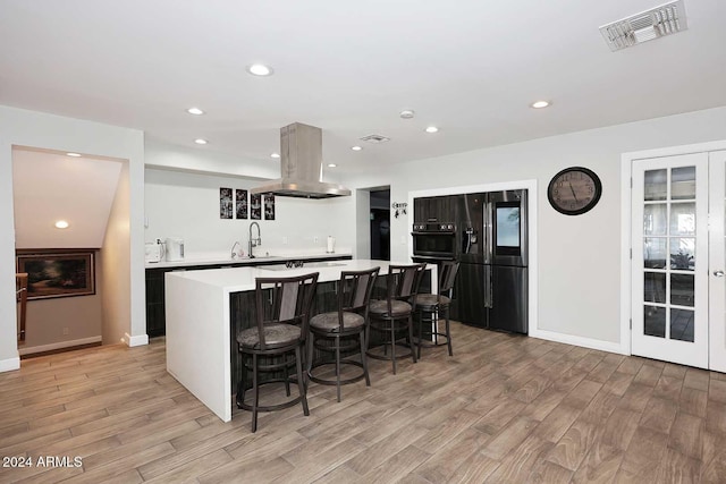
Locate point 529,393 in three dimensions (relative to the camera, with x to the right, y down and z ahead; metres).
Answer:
(1.34, 1.22, 3.03)

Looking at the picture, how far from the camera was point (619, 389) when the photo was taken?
3.13 meters

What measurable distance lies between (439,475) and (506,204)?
366 centimetres

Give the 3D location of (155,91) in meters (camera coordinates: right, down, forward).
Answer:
(-1.69, -1.23, 3.08)

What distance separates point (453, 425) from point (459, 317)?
117 inches

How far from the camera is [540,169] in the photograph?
15.2 feet

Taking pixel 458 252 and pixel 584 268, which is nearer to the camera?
pixel 584 268

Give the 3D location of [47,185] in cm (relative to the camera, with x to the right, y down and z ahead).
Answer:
(-386, -69, 460)

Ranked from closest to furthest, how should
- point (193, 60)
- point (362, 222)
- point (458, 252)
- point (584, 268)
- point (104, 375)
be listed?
point (193, 60)
point (104, 375)
point (584, 268)
point (458, 252)
point (362, 222)

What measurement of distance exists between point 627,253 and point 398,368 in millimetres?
2723

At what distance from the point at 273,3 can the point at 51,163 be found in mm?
3984

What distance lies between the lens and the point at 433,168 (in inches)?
227

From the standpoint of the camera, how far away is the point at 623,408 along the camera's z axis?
2.78 meters

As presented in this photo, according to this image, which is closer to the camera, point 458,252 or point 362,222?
point 458,252

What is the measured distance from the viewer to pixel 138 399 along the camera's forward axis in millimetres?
2922

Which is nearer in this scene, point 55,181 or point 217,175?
point 55,181

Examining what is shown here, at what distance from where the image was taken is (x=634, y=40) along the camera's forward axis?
2.28 m

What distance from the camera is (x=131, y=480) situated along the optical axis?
6.46ft

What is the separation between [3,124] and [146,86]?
1673mm

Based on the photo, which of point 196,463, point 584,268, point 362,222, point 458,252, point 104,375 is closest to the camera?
point 196,463

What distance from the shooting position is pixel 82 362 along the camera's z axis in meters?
3.76

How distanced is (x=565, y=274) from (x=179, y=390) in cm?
420

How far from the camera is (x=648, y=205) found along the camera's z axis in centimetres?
390
